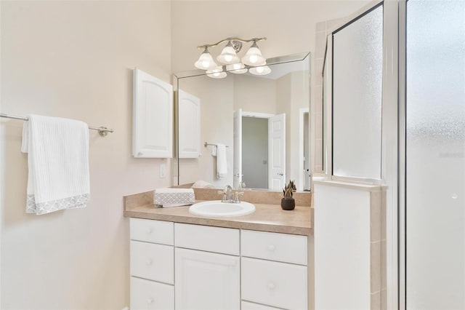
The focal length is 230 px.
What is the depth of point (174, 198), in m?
1.76
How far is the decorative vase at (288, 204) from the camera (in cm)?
165.8
